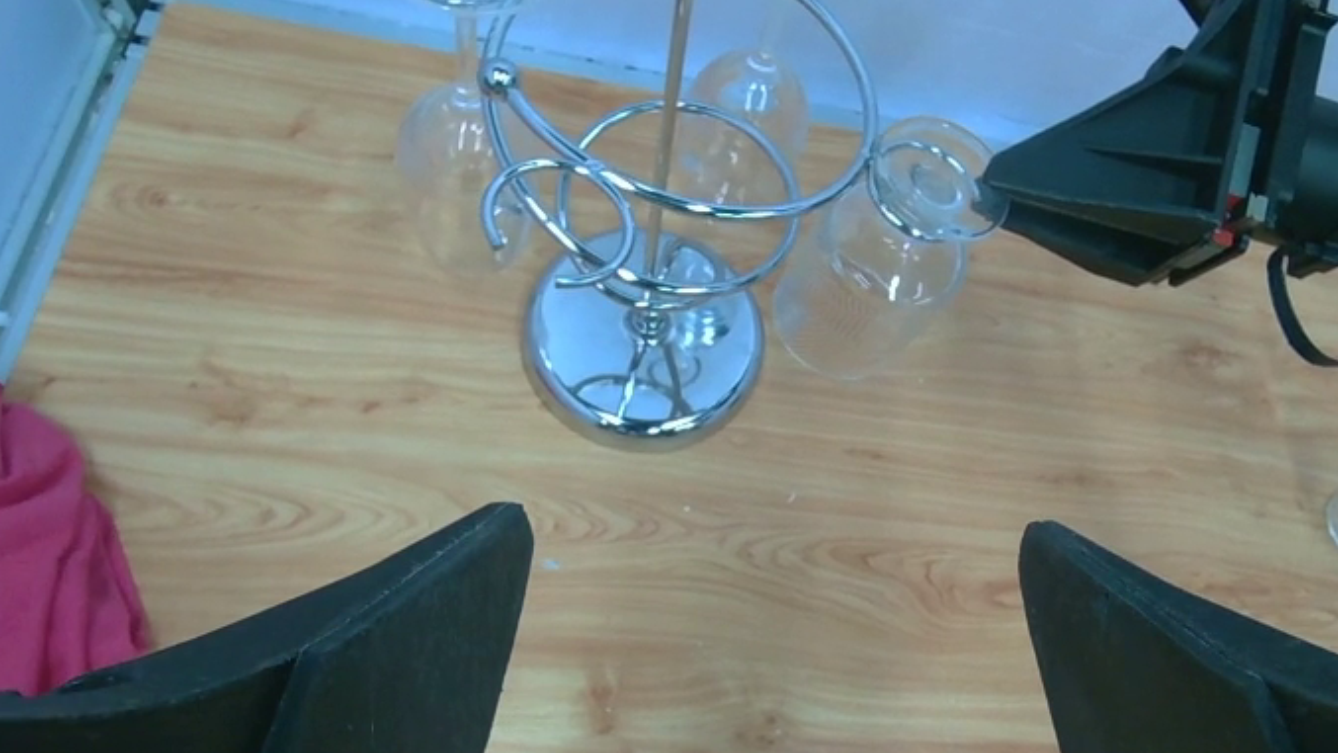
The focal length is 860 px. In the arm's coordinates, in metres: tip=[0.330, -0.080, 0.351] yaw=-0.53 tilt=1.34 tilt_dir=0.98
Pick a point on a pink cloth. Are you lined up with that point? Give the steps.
Pink cloth: pixel (2, 518)
Going straight down, the gripper lands at: (628, 737)
Error right in the image ≈ -0.288 m
Error up in the image ≈ 0.075 m
Image right, in the arm's axes = (cos(yaw), sin(yaw)) = (cos(-0.53), sin(-0.53)) = (0.863, -0.506)
Image up, in the arm's axes = (-sin(yaw), cos(yaw)) = (0.506, 0.863)
Move = error right × image right + error up × image up = -0.288 × (0.863, -0.506) + 0.075 × (0.506, 0.863) = (-0.211, 0.210) m
Target = tip + move = (0.330, -0.080) + (-0.211, 0.210) = (0.119, 0.130) m
Length of the move = √((-0.211)² + 0.210²) = 0.298 m
Lined up (within 0.02 m)? 0.298 ≥ 0.02, so no
